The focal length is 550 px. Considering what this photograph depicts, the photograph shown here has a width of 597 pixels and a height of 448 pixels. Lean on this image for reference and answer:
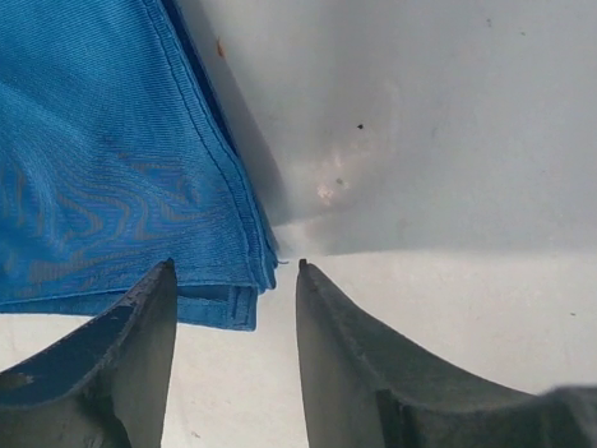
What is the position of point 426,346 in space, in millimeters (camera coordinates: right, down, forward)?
(37, 35, 165)

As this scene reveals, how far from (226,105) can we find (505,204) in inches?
2.79

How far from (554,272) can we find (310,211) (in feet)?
0.198

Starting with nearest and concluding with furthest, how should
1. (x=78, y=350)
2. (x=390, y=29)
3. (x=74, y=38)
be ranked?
(x=78, y=350), (x=390, y=29), (x=74, y=38)

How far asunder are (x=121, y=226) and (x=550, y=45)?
0.437 ft

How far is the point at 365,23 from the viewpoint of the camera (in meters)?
0.116

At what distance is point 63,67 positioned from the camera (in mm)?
150

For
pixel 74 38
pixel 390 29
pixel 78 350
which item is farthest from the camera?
pixel 74 38

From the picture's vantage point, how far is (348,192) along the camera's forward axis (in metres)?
0.143

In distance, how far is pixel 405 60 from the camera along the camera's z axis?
0.386 ft

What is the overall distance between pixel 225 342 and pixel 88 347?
0.390 feet

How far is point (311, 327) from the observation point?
11.2 centimetres

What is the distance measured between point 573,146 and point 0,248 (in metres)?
0.204

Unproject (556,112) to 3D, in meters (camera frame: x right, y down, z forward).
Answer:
(0.051, -0.022, 0.114)

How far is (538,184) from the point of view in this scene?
0.408 ft

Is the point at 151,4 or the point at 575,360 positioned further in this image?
the point at 575,360

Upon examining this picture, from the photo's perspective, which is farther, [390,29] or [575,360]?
[575,360]

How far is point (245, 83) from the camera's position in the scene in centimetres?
13.4

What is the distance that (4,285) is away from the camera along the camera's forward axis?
8.82 inches

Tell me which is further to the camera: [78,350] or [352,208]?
[352,208]

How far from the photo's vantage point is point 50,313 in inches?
8.73

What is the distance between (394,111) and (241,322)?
0.087 meters

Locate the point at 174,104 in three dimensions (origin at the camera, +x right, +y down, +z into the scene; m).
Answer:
(-0.034, -0.032, 0.145)
